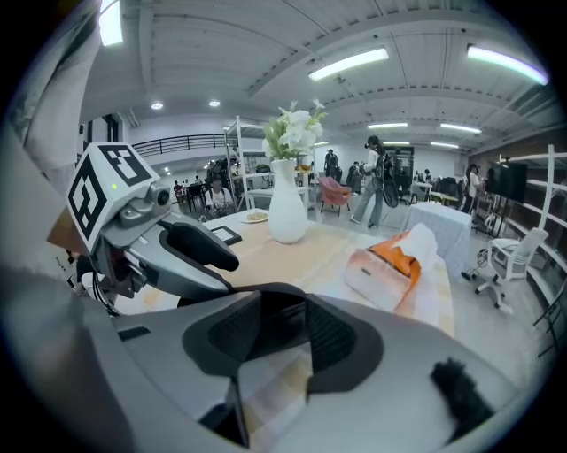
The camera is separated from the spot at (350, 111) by 107.7 inches.
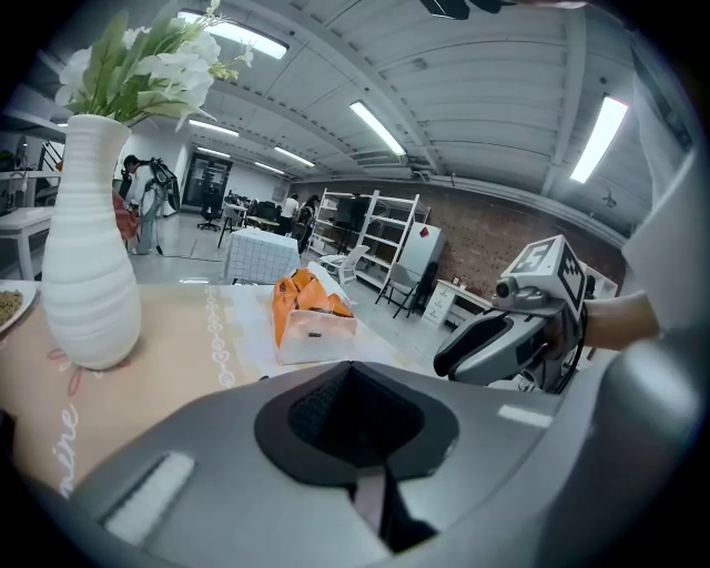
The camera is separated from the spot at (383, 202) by 132.8 inches.
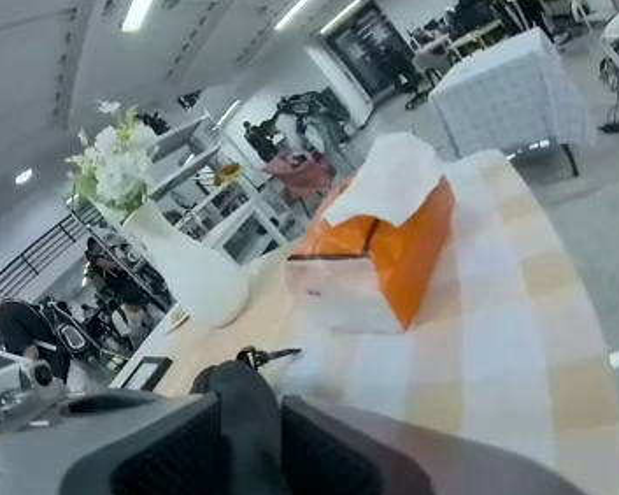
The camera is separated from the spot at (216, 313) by 13.3 inches.
